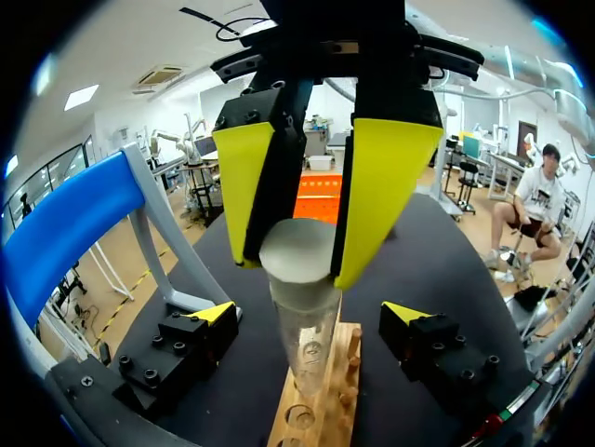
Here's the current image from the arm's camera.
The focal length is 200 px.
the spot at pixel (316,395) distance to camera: 15.8 cm.
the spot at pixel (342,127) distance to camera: 438.7 cm.
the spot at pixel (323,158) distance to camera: 345.9 cm.
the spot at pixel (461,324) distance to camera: 20.9 cm.
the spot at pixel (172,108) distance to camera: 371.1 cm.
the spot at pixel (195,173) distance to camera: 206.2 cm.
